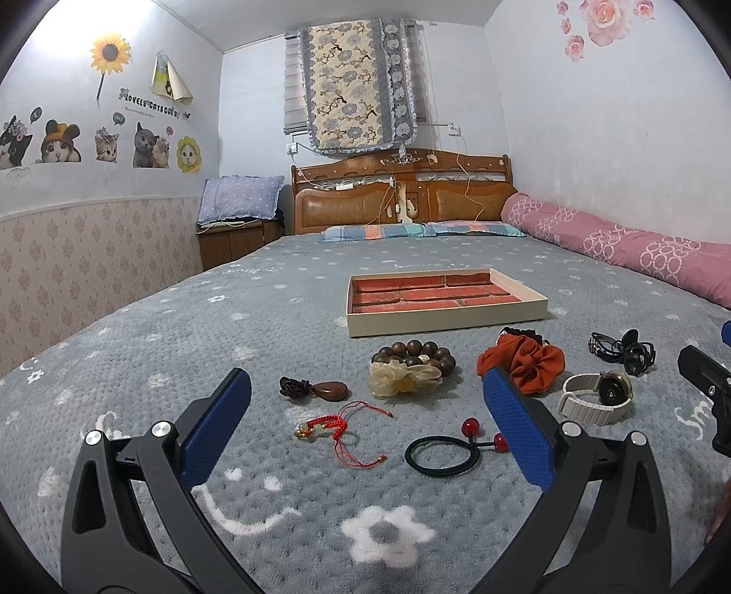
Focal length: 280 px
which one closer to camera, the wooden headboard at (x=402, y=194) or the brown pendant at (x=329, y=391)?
the brown pendant

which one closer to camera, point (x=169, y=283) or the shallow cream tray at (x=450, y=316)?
the shallow cream tray at (x=450, y=316)

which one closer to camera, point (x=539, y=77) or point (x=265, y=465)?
point (x=265, y=465)

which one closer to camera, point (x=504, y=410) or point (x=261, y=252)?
point (x=504, y=410)

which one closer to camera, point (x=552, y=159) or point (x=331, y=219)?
point (x=552, y=159)

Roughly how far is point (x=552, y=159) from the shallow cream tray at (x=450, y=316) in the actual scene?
1.71 m

